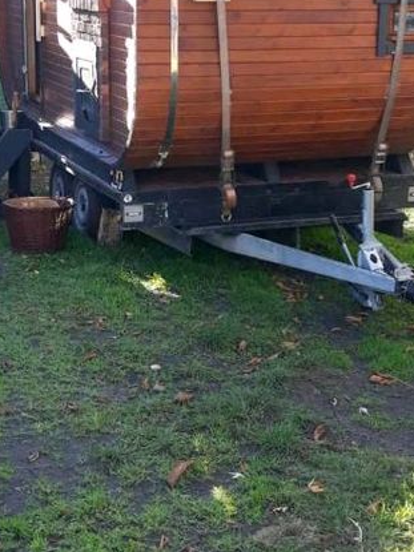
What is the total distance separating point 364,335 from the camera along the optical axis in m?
7.77

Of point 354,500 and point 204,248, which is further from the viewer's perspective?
point 204,248

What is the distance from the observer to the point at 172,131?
26.1 feet

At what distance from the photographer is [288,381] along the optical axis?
6863 millimetres

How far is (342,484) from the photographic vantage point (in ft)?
17.9

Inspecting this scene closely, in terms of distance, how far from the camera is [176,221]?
27.4ft

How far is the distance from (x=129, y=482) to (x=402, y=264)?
306 cm

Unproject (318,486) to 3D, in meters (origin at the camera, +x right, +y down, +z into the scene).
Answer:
(0.53, 0.99, 5.44)

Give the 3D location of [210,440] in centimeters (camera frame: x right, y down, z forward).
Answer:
(2, 85, 593)

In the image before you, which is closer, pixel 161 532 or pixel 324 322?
pixel 161 532

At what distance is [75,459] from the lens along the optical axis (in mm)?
5692

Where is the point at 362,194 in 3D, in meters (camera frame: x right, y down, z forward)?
(1.18, -0.62, 8.56)

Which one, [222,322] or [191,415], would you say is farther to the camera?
[222,322]

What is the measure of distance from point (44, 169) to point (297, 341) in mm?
7083

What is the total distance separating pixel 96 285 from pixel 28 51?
3716mm

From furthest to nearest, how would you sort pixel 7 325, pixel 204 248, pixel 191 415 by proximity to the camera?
pixel 204 248 > pixel 7 325 > pixel 191 415

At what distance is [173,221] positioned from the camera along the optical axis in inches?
328

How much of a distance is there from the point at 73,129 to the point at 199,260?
171 centimetres

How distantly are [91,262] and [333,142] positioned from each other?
2259 mm

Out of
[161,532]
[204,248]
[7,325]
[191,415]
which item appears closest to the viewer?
[161,532]

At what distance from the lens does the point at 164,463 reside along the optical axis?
5.67 metres

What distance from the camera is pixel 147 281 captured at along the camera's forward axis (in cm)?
894

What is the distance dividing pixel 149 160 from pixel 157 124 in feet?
1.19
